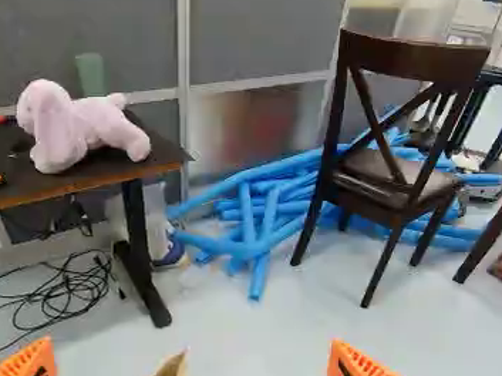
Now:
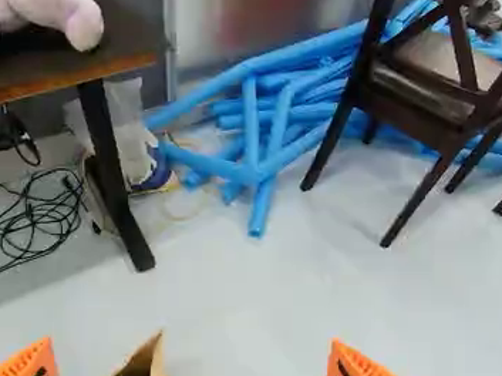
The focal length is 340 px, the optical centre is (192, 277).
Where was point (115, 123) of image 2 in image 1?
[147, 212]
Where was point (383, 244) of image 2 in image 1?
[362, 305]
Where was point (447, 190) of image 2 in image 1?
[411, 264]
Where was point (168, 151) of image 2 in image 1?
[181, 236]
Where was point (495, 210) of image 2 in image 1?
[454, 278]
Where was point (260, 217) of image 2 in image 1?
[258, 284]
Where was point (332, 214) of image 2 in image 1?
[317, 283]
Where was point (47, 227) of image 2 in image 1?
[81, 293]
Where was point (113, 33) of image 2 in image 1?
[154, 151]
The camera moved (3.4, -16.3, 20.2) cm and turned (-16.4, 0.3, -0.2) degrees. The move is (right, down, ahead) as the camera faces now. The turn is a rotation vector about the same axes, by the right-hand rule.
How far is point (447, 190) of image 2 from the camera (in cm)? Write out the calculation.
Match in image 1: (411, 264)
Lens distortion: small
Without the rotation = (411, 264) rotated by (16.4, -0.3, 0.2) degrees = (420, 164)
Shift in x = 420 - 447 = -27 px
Pixels from centre = 420 - 192 = 228 px
Depth = (focal length * move right - pixels from centre * move ahead) / shift = (340 * 3.4 - 228 * 20.2) / (-27) = (1156 - 4605.6) / (-27) = -3449.6 / (-27) = 127.8 cm
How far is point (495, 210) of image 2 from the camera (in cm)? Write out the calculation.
Match in image 1: (454, 278)
Lens distortion: too large to triangulate
Depth by eye ≈ 124.3 cm
